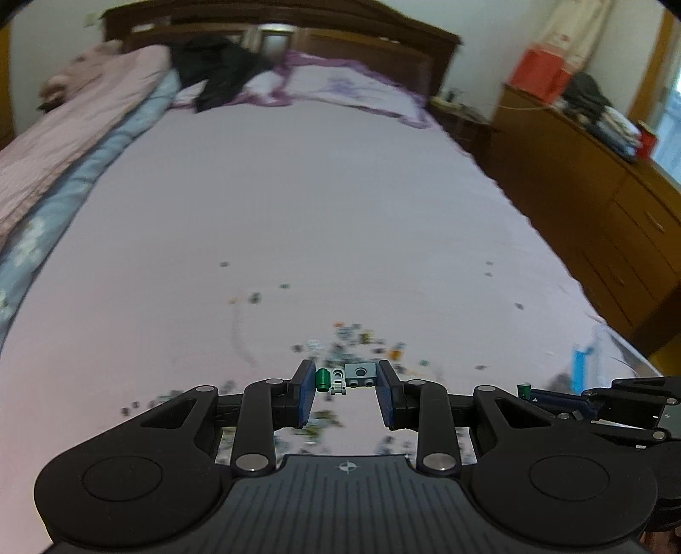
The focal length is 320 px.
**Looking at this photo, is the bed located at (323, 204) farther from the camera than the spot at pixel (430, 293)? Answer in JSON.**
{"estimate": true}

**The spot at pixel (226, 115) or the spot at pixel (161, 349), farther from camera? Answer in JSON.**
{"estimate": "spot at pixel (226, 115)"}

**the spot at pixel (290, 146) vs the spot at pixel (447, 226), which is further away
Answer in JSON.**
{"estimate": "spot at pixel (290, 146)"}

